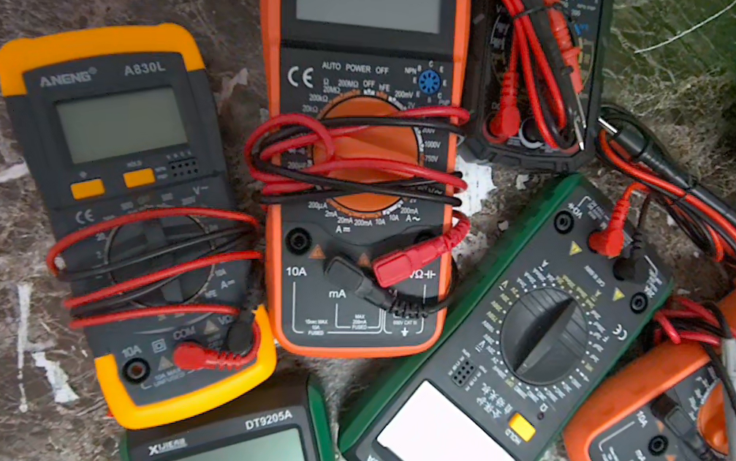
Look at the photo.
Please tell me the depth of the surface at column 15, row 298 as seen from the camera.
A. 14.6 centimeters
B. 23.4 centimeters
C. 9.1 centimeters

B

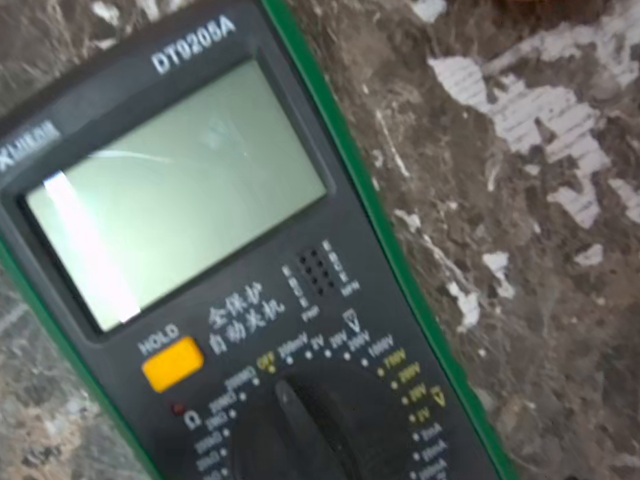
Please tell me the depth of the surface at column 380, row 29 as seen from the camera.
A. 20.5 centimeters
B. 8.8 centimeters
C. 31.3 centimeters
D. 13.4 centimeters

D

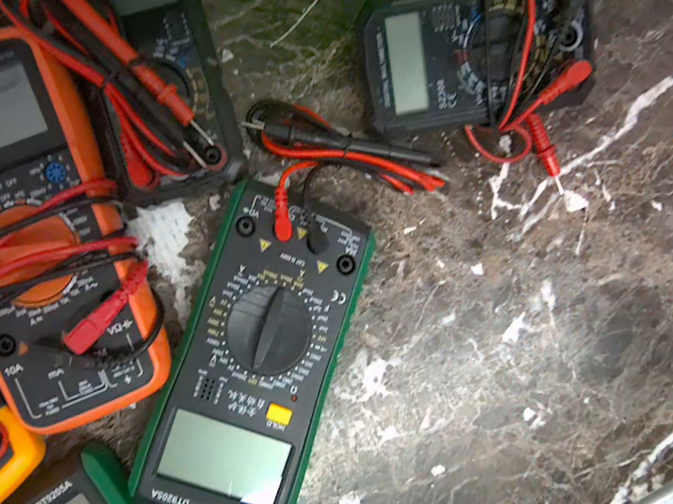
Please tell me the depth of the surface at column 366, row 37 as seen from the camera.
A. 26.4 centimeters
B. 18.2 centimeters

A

